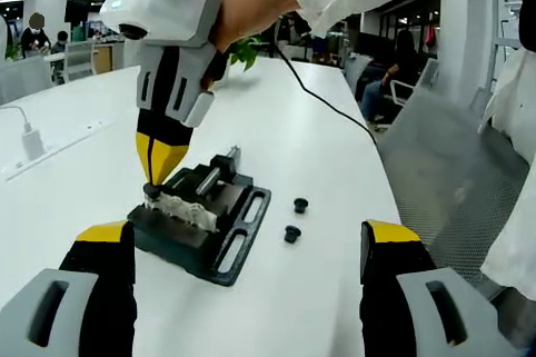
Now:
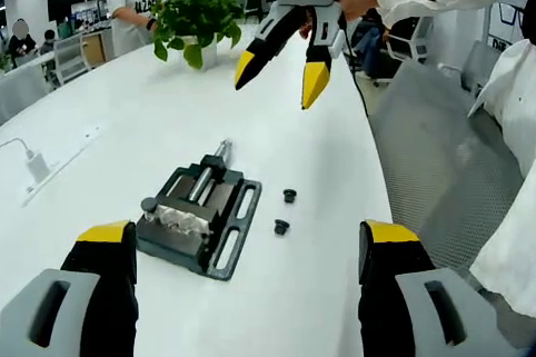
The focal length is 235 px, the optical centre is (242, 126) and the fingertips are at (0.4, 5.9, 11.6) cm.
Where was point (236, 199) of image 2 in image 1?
[244, 203]
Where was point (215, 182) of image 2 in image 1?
[223, 184]
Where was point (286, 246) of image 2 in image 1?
[295, 253]
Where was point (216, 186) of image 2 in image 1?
[225, 186]
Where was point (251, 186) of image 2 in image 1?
[260, 193]
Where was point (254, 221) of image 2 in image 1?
[261, 227]
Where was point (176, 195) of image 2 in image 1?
[181, 188]
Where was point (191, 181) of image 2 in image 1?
[198, 179]
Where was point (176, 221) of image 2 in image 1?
[179, 212]
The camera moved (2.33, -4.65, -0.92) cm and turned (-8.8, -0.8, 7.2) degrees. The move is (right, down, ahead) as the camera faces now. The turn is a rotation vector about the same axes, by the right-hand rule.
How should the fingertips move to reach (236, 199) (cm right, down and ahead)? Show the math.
In image 1: (244, 203)
Lens distortion: small
Corrected for the turn = (244, 203) rotated by (8.8, 0.8, -7.2) degrees = (254, 164)
Shift in y = 164 - 199 = -35 px
Pixels from centre = 164 - 126 = 38 px
Depth = (focal length * move down - pixels from centre * move ahead) / shift = (235 * (-4.65) - 38 * (-0.92)) / (-35) = (-1092.75 - (-34.96)) / (-35) = -1057.79 / (-35) = 30.2 cm
Right of the camera: about -0.8 cm
Down from the camera: about 9.8 cm
Offset = (right, down, depth) - fingertips = (-0.8, 9.8, 30.2) - (0.4, 5.9, 11.6) = (-1.2, 3.9, 18.6) cm
Between the fingers? no
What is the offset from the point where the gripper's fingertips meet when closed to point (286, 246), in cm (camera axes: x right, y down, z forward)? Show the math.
In image 1: (295, 253)
Lens distortion: significant, but it mostly cancels in the depth
Corrected for the turn = (295, 253) rotated by (8.8, 0.8, -7.2) degrees = (307, 203)
Shift in y = 203 - 246 = -43 px
Pixels from centre = 203 - 126 = 77 px
Depth = (focal length * move down - pixels from centre * move ahead) / shift = (235 * (-4.65) - 77 * (-0.92)) / (-43) = (-1092.75 - (-70.84)) / (-43) = -1021.91 / (-43) = 23.8 cm
Right of the camera: about 5.0 cm
Down from the camera: about 13.8 cm
Offset = (right, down, depth) - fingertips = (5.0, 13.8, 23.8) - (0.4, 5.9, 11.6) = (4.6, 7.9, 12.2) cm
Between the fingers? no
